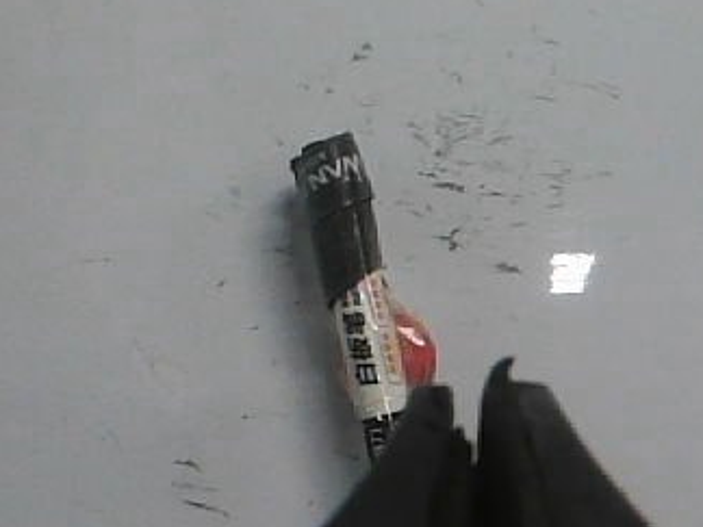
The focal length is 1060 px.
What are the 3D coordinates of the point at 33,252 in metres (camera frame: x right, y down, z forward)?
(-0.095, -0.004, 0.339)

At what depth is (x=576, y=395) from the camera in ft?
1.036

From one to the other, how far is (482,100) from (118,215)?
117 mm

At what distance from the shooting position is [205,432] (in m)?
0.329

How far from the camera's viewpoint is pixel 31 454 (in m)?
0.334

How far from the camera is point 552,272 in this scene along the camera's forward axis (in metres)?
0.320

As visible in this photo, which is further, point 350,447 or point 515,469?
point 350,447

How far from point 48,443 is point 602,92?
0.197m

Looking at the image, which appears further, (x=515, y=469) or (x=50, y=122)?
(x=50, y=122)

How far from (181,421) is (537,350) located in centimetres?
10.8

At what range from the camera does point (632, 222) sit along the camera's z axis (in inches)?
12.52

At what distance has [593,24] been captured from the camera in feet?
1.061

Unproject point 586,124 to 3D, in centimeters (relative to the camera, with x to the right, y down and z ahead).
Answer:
(7.2, -4.3, 32.2)

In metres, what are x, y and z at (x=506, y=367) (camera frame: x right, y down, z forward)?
(0.045, 0.030, 0.308)

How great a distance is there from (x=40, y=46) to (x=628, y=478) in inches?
8.77

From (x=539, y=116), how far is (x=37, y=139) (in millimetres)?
154

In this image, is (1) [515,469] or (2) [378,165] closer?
(1) [515,469]

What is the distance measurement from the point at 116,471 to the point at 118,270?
6.0 centimetres

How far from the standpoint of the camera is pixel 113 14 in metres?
0.341

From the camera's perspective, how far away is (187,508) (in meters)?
0.327

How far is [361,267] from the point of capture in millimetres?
300
